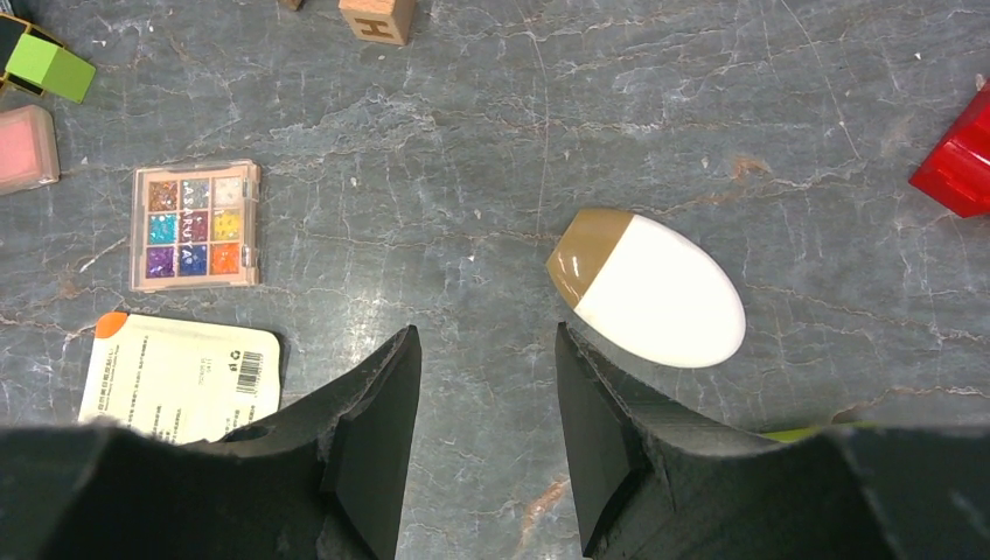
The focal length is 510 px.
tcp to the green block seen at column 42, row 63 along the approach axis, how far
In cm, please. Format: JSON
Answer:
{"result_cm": 19.2}
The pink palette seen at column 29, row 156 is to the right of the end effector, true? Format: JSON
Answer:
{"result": false}
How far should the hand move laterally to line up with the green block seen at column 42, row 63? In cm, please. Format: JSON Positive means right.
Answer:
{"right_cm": -25.2}
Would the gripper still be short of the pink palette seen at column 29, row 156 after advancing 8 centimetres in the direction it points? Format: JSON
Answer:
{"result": true}
